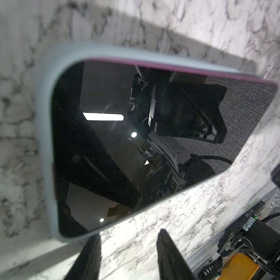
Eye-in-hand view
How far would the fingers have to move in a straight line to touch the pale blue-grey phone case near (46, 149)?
Straight-line range from the fingertips to the pale blue-grey phone case near (46, 149): 6.9 cm.
